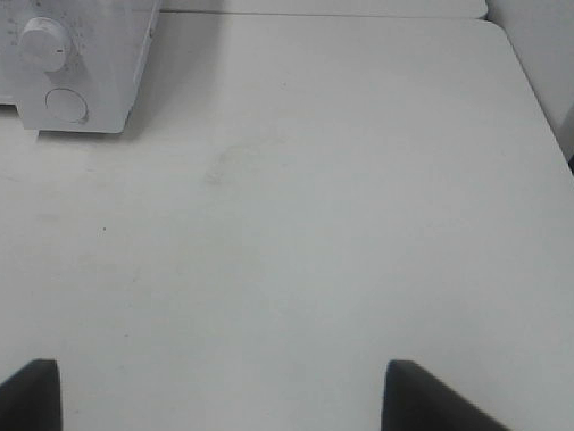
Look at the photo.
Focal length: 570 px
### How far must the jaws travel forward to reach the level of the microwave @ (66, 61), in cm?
38.1

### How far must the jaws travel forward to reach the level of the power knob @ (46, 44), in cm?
36.1

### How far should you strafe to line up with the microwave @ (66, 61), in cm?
left 11.8

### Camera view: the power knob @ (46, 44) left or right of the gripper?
left

